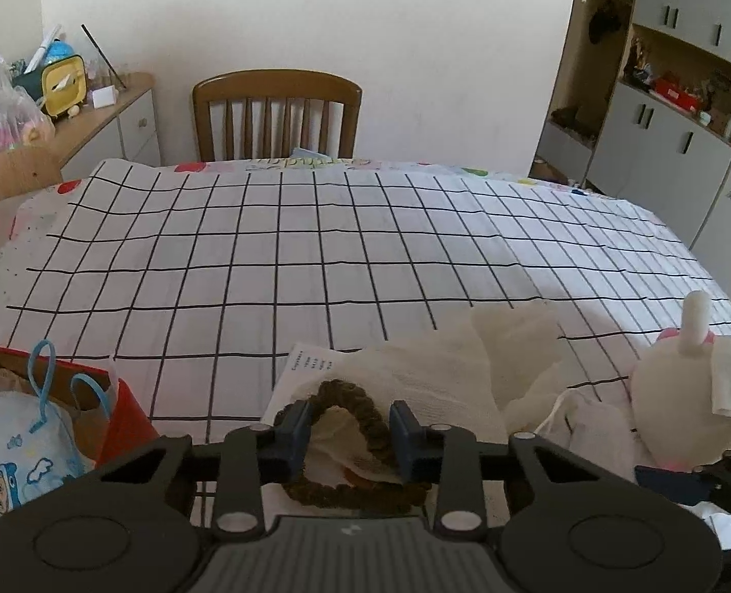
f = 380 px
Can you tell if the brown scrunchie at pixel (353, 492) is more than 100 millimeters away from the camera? yes
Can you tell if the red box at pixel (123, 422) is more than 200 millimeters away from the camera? no
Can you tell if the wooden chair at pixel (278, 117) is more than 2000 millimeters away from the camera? no
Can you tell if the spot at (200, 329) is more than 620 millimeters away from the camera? no
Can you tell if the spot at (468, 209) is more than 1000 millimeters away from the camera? no
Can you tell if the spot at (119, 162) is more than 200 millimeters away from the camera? yes
